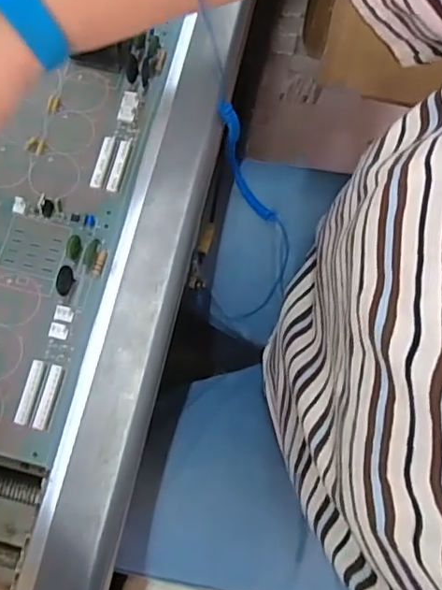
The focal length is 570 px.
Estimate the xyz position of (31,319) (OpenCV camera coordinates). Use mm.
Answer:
(-126, 16, 367)

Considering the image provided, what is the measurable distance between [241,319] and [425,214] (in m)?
0.338

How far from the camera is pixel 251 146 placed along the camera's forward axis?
96.6cm

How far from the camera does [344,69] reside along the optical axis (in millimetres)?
466

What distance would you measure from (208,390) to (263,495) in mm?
108

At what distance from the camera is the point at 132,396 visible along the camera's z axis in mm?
352

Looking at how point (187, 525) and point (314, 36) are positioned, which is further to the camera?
point (314, 36)

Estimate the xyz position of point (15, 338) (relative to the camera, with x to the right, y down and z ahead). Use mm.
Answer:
(-135, 28, 364)

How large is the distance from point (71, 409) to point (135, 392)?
0.041 metres

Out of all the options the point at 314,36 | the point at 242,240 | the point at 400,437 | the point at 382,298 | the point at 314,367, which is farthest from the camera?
the point at 314,36

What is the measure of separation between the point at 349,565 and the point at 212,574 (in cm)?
24.8

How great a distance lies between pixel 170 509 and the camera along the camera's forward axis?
1.626 feet

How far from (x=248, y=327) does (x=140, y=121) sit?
0.813 feet

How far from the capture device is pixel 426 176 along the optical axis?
0.260 metres

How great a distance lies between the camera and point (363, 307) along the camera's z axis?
281 millimetres

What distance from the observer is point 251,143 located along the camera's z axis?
959 millimetres

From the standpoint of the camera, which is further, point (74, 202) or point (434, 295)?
point (74, 202)

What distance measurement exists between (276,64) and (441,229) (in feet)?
2.021

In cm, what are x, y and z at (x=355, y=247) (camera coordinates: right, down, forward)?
(6.9, -2.5, 30.3)

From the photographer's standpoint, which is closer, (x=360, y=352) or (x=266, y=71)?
(x=360, y=352)

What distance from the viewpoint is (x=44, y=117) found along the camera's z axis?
40.2 cm

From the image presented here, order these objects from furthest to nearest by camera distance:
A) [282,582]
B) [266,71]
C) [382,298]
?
[266,71] → [282,582] → [382,298]

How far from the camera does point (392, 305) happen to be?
0.263m
